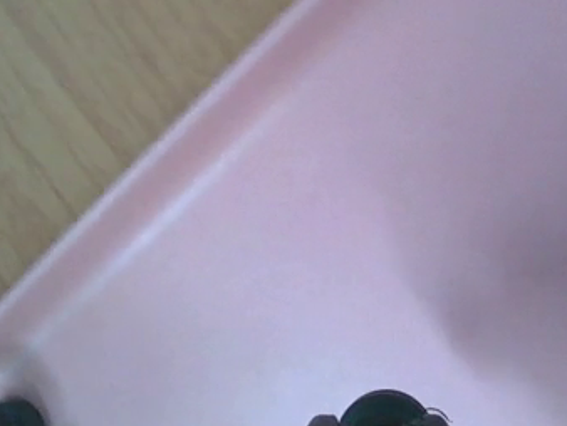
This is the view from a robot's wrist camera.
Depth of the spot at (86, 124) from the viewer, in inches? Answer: 6.4 in
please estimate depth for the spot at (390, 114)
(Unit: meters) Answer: 0.128 m
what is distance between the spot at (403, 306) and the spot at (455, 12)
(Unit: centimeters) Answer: 5.7 cm
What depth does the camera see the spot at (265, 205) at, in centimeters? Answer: 14.1 cm
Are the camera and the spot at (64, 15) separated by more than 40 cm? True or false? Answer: false
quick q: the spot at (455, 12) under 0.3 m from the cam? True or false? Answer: true
